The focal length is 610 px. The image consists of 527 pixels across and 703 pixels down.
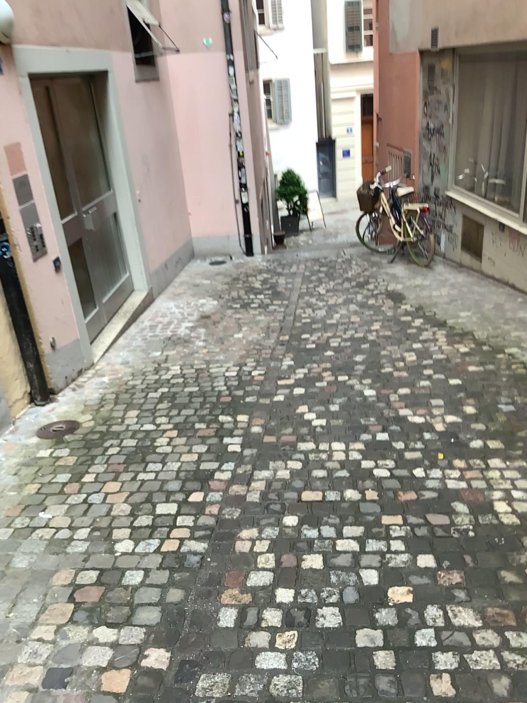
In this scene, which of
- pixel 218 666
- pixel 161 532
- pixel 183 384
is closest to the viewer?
pixel 218 666

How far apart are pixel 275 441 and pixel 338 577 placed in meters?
1.23

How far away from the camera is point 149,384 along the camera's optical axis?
176 inches

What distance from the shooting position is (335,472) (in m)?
3.07

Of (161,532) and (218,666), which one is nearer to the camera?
(218,666)

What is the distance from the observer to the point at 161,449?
135 inches

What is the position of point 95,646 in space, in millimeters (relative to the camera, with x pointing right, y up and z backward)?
(-556, -978, -2024)

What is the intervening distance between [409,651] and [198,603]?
75 centimetres

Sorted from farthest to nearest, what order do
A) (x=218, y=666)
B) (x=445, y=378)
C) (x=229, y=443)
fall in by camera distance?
(x=445, y=378), (x=229, y=443), (x=218, y=666)

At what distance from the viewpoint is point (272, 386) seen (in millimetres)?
4251

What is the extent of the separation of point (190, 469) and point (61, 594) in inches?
40.7

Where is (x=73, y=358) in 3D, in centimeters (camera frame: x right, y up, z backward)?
(-144, -5, -461)

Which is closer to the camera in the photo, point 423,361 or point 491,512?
point 491,512

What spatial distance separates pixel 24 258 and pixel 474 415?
299cm

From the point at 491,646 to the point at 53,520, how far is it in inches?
73.8

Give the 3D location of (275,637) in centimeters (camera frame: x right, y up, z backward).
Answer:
(4, -95, -202)

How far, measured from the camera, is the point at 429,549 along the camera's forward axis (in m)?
2.42

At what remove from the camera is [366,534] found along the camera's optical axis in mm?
2532

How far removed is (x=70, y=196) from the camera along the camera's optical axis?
4.77m

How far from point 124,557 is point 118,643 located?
18.2 inches

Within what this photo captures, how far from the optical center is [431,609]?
209 centimetres

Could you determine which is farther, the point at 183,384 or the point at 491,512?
the point at 183,384

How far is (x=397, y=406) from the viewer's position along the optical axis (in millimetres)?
3765
